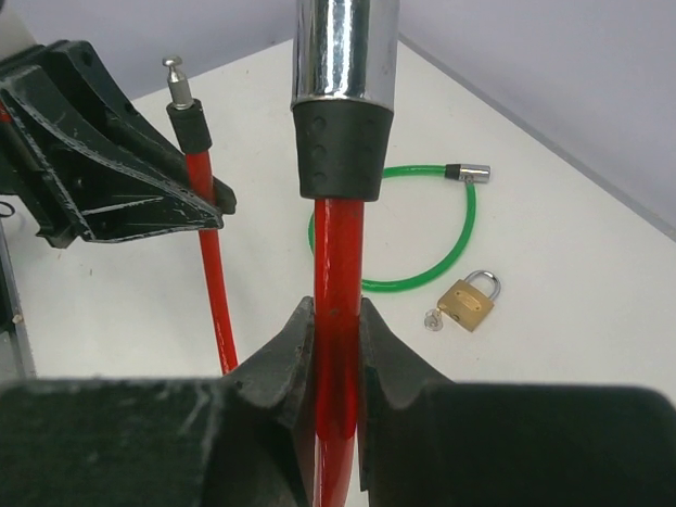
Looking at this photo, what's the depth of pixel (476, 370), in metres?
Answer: 0.430
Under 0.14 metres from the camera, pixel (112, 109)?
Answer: No.
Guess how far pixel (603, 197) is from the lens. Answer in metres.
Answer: 0.547
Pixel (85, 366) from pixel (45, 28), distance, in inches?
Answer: 21.0
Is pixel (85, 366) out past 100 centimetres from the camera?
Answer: No.
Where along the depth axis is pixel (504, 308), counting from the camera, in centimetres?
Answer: 46.6
